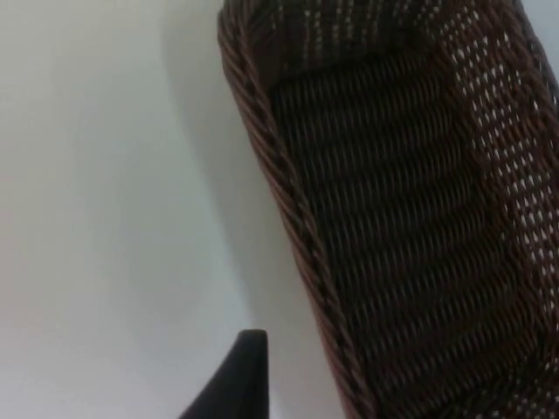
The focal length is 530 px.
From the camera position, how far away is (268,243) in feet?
1.089

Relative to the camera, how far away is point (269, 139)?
0.900 ft

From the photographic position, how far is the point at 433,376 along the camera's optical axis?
342 millimetres

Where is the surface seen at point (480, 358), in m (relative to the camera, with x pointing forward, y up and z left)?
(0.353, -0.091, -0.129)

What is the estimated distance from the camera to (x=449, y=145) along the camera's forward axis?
370mm

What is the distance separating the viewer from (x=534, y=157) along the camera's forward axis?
351mm

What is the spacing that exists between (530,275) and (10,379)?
1.065 feet

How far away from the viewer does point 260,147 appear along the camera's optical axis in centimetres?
27.5

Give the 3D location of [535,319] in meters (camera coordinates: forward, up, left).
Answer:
(0.370, -0.068, -0.173)

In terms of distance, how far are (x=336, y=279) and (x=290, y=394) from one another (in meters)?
0.074

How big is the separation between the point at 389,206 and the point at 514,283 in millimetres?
104

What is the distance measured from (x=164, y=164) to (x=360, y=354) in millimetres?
167

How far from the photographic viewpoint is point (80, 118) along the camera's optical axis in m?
0.315

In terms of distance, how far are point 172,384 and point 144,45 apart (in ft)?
0.669

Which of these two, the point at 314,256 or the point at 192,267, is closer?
the point at 314,256

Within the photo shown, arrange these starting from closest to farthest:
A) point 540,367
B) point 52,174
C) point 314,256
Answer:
point 314,256 < point 52,174 < point 540,367

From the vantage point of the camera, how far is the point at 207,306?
0.315 m

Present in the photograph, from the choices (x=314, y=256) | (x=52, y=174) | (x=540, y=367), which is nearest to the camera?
(x=314, y=256)

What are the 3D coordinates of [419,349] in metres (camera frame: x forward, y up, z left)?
(0.342, -0.083, -0.087)

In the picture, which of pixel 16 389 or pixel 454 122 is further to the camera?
pixel 454 122

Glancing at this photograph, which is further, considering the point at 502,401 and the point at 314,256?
the point at 502,401

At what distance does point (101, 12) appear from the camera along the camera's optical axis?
1.084 feet

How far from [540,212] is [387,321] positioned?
0.412ft
